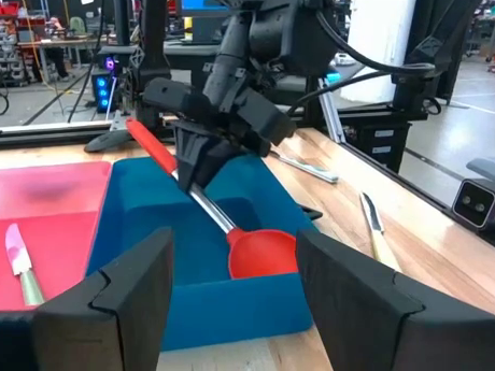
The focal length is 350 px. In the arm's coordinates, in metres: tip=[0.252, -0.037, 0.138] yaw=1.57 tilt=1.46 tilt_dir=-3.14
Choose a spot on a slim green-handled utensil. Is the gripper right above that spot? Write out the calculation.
Slim green-handled utensil: pixel (15, 248)
Spot straight below the gripper: below the picture
Gap right in the picture ≈ -0.234 m
Gap up in the picture ≈ 0.233 m
Picture right, in the arm's axes = (cos(yaw), sin(yaw)) = (cos(1.57), sin(1.57)) = (0.001, 1.000)
Picture up, in the arm's axes = (-sin(yaw), cos(yaw)) = (-1.000, 0.001)
Move = gap right × picture right + gap up × picture up = -0.234 × (0.001, 1.000) + 0.233 × (-1.000, 0.001) = (-0.233, -0.234) m
New position = tip + move = (0.252, -0.037) + (-0.233, -0.234) = (0.019, -0.271) m
Length of the move = √((-0.233)² + (-0.234)²) = 0.330 m
Lined up (within 0.02 m)? 0.330 ≥ 0.02, so no
